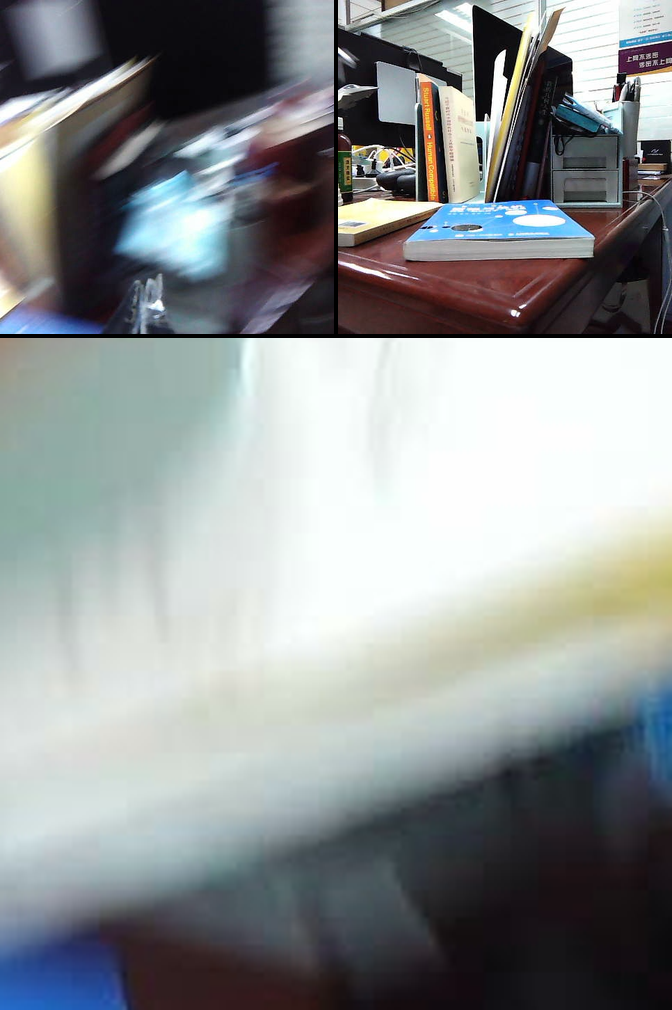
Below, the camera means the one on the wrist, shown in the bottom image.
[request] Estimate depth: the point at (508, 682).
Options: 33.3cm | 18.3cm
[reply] 33.3cm
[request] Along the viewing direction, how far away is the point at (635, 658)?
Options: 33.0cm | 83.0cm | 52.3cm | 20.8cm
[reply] 33.0cm
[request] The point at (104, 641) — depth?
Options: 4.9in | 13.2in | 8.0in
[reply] 13.2in
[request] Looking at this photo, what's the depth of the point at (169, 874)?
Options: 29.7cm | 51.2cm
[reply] 51.2cm
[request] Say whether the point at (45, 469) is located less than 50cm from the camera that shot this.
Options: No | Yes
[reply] Yes
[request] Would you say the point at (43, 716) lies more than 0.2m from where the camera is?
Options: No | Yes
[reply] Yes
